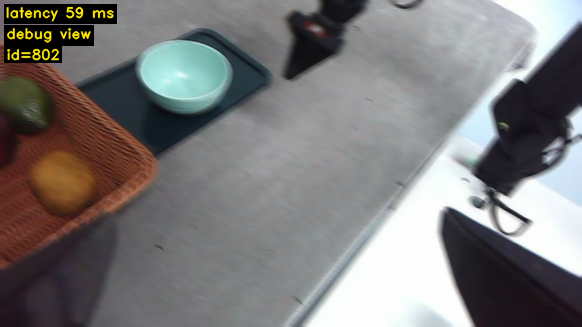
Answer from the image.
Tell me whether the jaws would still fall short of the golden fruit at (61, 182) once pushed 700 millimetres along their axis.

No.

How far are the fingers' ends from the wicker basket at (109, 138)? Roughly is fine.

421 millimetres.

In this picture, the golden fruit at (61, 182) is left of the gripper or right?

Left.

